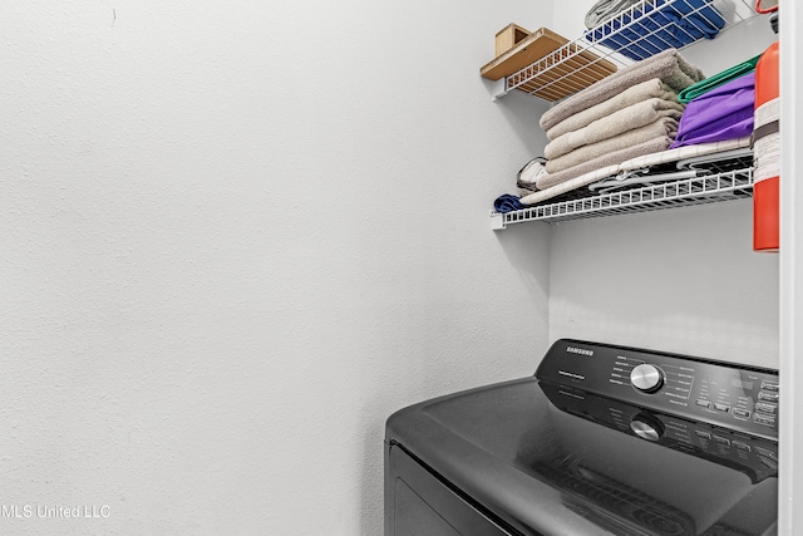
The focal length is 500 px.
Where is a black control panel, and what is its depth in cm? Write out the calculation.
Location: (669, 384)
Edge pixels: (543, 359), (777, 407)
Apparent size = √((777 − 543)² + (407 − 359)²) = 239 px
Actual size ≈ 47.0 cm
Distance = focal length × actual size ÷ apparent size = 500 × 47.0 ÷ 239 = 98.3 cm
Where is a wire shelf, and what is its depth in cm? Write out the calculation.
Location: (639, 200)
Edge pixels: (493, 222), (752, 182)
Apparent size = √((752 − 493)² + (222 − 182)²) = 262 px
Actual size ≈ 52.8 cm
Distance = focal length × actual size ÷ apparent size = 500 × 52.8 ÷ 262 = 100.8 cm
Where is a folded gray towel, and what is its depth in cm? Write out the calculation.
Location: (625, 80)
Edge pixels: (541, 116), (689, 63)
Apparent size = √((689 − 541)² + (116 − 63)²) = 157 px
Actual size ≈ 31.7 cm
Distance = focal length × actual size ÷ apparent size = 500 × 31.7 ÷ 157 = 101.0 cm
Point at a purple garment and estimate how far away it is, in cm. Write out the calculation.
Location: (719, 114)
Edge pixels: (670, 147), (754, 89)
Apparent size = √((754 − 670)² + (147 − 89)²) = 102 px
Actual size ≈ 17.6 cm
Distance = focal length × actual size ÷ apparent size = 500 × 17.6 ÷ 102 = 86.3 cm
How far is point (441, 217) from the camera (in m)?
1.255
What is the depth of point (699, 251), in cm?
114.9
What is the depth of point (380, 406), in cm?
116.0
